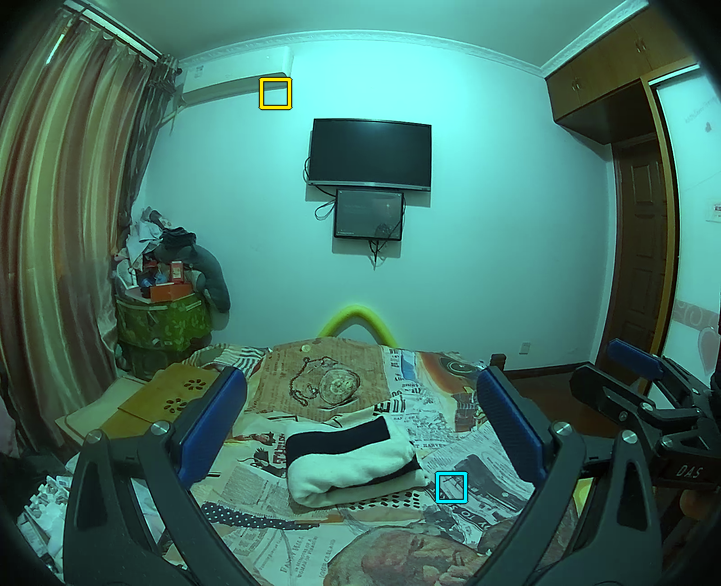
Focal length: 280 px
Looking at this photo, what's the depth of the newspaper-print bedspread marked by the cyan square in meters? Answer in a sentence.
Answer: Measured from the camera, the newspaper-print bedspread marked by the cyan square is 0.4 meters away.
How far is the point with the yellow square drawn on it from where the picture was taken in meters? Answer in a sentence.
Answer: The camera is separated from the point with the yellow square drawn on it by 1.5 meters.
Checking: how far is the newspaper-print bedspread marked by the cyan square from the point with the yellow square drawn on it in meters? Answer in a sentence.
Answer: Measured in 3D, the distance from the newspaper-print bedspread marked by the cyan square to the point with the yellow square drawn on it is 2.2 meters.
